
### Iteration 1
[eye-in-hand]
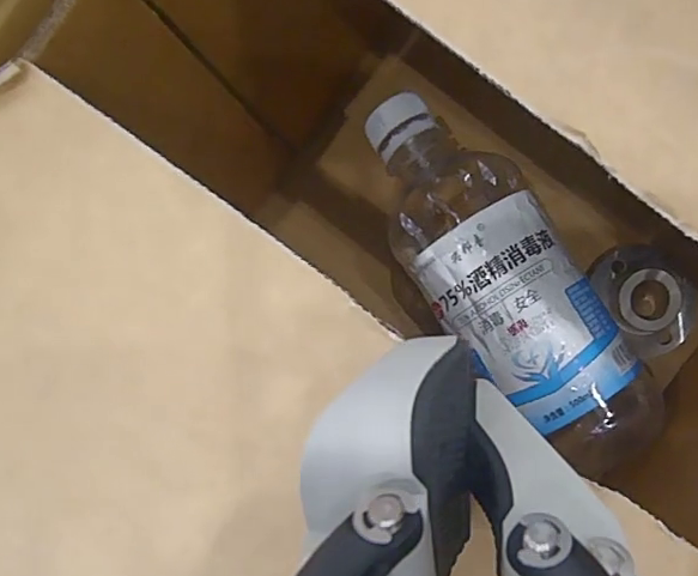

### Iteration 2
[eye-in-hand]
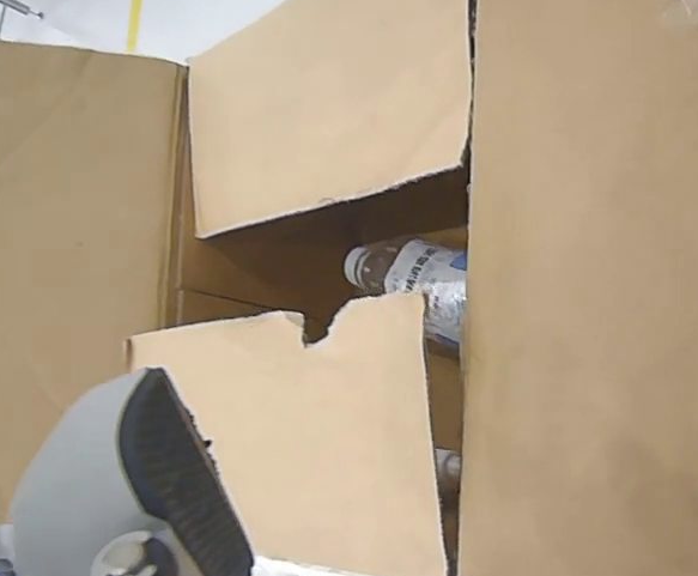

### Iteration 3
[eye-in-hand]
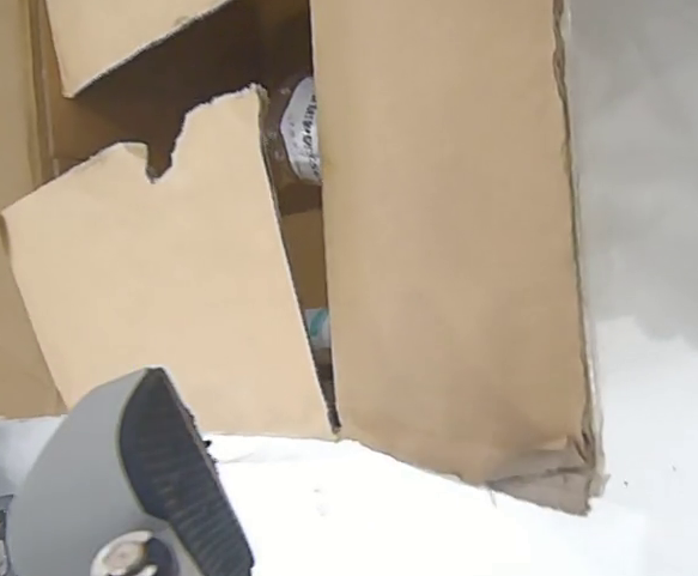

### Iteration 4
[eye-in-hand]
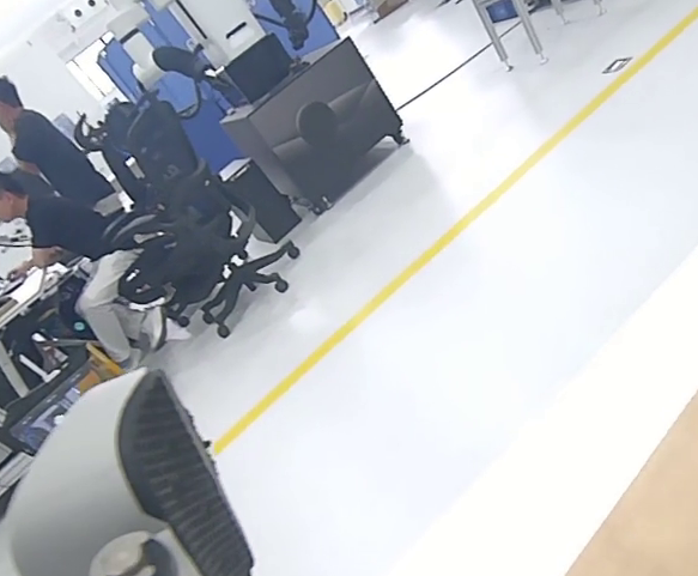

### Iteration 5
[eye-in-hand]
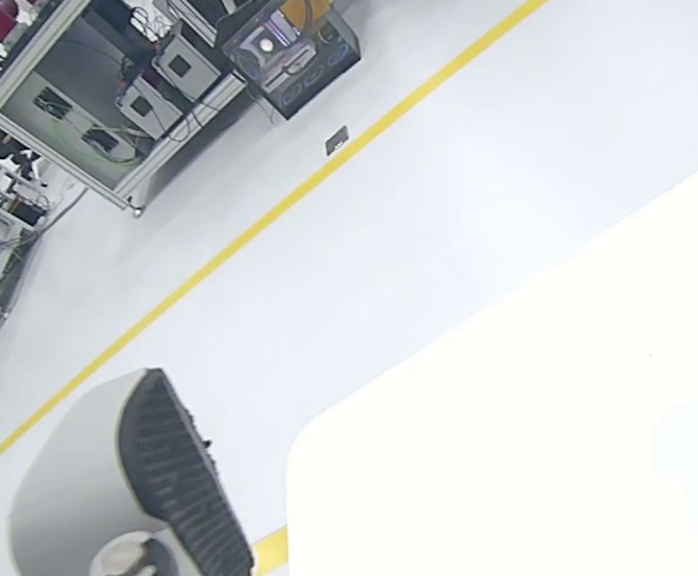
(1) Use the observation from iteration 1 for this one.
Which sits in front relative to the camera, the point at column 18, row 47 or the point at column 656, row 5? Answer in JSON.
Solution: {"result": "point at column 656, row 5"}
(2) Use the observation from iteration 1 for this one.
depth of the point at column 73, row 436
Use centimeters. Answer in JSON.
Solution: {"result_cm": 15.1}
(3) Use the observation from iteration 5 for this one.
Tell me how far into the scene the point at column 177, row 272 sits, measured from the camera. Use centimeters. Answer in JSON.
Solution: {"result_cm": 285.6}
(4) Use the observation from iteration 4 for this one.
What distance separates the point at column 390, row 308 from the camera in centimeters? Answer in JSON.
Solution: {"result_cm": 227.0}
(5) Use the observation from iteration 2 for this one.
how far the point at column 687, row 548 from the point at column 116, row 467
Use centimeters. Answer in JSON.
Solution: {"result_cm": 12.7}
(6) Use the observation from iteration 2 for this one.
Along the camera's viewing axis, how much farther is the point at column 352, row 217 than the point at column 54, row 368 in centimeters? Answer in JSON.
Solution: {"result_cm": 10.4}
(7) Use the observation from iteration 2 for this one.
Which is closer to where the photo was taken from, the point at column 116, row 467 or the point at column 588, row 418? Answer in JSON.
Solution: {"result": "point at column 116, row 467"}
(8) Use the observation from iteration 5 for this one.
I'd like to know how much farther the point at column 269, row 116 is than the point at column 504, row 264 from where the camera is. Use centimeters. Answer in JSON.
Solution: {"result_cm": 166.8}
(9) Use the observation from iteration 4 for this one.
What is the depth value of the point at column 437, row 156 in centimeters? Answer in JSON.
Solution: {"result_cm": 328.5}
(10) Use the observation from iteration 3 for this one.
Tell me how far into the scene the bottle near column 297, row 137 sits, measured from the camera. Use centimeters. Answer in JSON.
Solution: {"result_cm": 37.5}
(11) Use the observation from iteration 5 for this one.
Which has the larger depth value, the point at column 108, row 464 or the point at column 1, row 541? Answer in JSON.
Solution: {"result": "point at column 1, row 541"}
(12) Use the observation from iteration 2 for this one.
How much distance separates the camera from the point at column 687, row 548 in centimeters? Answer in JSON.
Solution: {"result_cm": 12.1}
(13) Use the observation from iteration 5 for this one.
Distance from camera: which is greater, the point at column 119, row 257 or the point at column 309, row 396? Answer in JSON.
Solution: {"result": "point at column 119, row 257"}
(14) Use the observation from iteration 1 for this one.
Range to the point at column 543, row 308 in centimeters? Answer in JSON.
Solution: {"result_cm": 21.8}
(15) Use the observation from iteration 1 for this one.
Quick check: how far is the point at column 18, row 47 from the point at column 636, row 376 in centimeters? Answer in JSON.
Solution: {"result_cm": 22.6}
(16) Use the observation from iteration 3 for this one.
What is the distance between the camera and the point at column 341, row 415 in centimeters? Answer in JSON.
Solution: {"result_cm": 19.7}
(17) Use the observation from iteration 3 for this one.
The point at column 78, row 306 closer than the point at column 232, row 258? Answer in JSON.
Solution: {"result": false}
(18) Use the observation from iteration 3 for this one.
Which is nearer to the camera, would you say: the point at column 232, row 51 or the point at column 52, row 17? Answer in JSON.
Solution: {"result": "point at column 52, row 17"}
